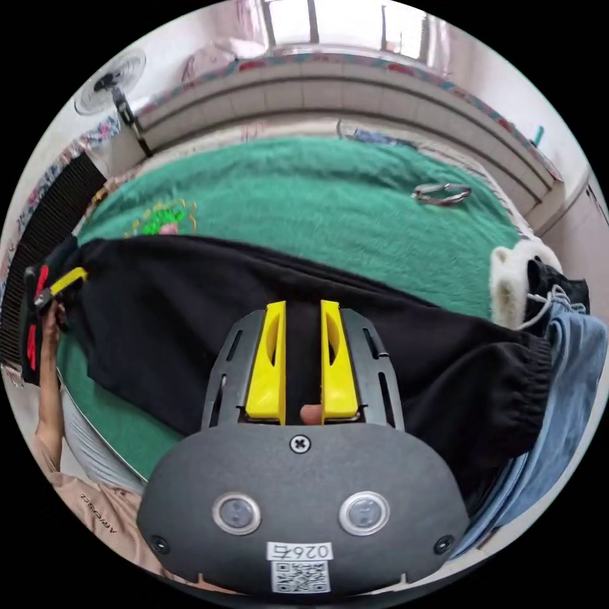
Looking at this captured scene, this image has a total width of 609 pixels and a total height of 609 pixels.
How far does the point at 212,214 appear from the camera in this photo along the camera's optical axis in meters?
0.25

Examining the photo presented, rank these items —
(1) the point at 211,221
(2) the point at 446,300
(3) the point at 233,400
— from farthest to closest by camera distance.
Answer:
(1) the point at 211,221
(2) the point at 446,300
(3) the point at 233,400

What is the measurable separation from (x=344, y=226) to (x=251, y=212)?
0.14 m

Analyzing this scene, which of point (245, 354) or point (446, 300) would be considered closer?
point (245, 354)

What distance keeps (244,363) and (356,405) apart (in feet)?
0.17

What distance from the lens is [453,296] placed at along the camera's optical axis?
19.3 centimetres

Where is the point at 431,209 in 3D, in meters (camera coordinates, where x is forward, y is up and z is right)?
(0.245, 0.177, 0.223)

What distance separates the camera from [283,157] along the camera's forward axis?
0.940 feet

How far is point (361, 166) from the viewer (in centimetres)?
27.2

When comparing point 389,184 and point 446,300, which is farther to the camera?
point 389,184

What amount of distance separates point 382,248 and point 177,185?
478mm

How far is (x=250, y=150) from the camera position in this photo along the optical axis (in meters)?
0.31

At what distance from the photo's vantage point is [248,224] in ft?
0.78

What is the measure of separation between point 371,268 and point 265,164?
300mm

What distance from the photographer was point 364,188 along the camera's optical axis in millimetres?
264

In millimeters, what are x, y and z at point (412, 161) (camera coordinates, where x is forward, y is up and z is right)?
(267, 317, 230)

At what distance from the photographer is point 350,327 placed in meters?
0.10

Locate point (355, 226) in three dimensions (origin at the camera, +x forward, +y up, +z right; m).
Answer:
(0.231, 0.114, 0.069)

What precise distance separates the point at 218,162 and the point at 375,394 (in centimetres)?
50.8

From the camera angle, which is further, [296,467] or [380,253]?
[380,253]

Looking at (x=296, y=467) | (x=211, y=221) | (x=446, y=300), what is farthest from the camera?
(x=211, y=221)

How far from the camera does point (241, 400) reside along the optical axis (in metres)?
0.06

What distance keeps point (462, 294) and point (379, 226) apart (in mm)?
155
